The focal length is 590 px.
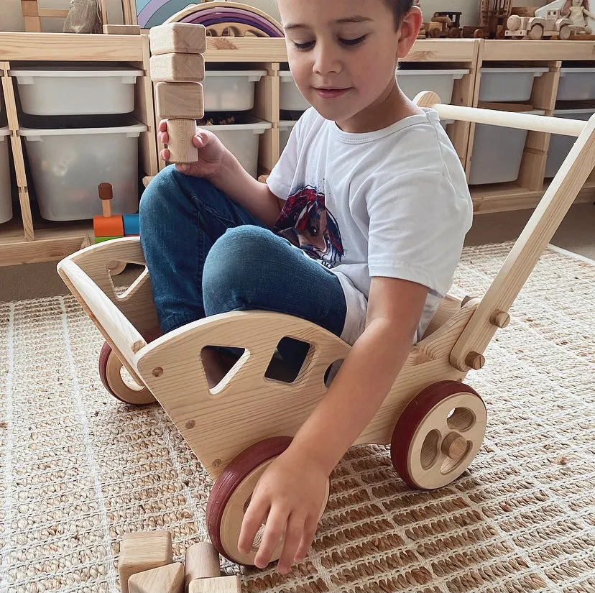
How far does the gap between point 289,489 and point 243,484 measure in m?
0.12

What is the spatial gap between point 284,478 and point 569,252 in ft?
4.24

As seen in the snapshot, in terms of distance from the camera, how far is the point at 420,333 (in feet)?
2.31

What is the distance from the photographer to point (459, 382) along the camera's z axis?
70 centimetres

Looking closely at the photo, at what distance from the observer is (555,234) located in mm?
1702

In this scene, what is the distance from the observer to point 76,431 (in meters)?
0.82

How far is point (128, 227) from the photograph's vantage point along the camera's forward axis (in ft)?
4.43

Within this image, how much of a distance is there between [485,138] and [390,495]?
54.1 inches

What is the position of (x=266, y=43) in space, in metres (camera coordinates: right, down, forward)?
(-0.07, -0.60, 1.42)

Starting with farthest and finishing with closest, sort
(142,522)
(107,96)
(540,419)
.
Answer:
(107,96), (540,419), (142,522)

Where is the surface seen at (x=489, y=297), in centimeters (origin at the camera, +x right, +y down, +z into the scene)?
(21, 0, 67)

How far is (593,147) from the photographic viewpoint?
24.6 inches

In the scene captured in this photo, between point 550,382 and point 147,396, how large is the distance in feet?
2.05

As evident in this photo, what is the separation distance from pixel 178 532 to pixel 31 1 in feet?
4.52

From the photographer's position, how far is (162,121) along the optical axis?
0.69m

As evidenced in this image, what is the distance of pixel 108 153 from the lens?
1409mm

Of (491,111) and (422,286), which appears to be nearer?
(422,286)

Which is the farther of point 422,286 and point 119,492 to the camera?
point 119,492

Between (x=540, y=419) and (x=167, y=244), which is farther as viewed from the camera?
(x=540, y=419)

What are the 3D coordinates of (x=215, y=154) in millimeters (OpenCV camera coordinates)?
(-105, -181, 754)

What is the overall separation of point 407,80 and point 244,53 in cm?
45

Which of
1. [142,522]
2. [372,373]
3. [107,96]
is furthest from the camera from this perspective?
[107,96]

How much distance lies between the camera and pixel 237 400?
57 centimetres
